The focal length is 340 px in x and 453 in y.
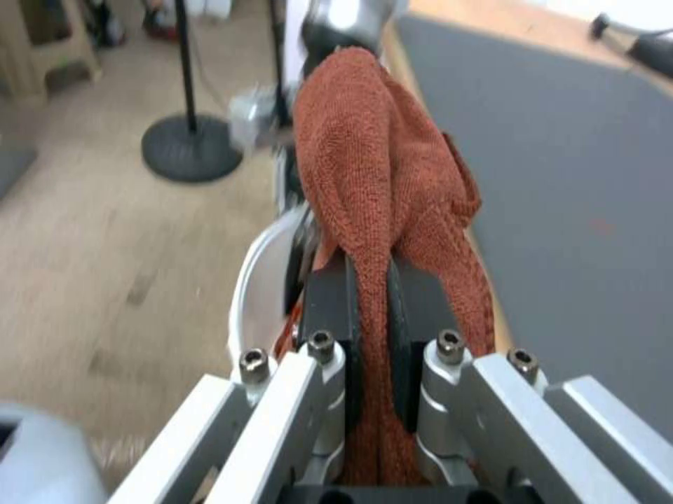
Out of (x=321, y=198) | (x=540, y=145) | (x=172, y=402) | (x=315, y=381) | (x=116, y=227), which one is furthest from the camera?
(x=116, y=227)

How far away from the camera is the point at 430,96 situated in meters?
0.314

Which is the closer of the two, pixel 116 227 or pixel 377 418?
pixel 377 418

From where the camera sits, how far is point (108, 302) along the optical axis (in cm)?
99.4

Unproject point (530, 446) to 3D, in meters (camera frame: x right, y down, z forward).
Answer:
(0.035, 0.026, 0.061)

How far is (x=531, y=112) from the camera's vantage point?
33.0 centimetres

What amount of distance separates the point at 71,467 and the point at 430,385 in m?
0.680

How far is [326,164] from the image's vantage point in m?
0.132

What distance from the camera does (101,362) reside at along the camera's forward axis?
88.6cm

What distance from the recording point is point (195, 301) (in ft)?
3.428

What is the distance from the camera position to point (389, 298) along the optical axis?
4.37 inches

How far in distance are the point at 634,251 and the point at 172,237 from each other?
1226mm

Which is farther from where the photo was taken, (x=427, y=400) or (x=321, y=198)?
(x=321, y=198)

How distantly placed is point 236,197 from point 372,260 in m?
1.314

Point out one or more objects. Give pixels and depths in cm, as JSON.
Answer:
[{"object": "towel", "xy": [378, 183], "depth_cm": 12.7}]

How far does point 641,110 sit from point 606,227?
270mm

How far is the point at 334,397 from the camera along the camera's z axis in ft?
0.286

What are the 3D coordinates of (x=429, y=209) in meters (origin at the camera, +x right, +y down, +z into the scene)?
(0.038, -0.013, 0.139)
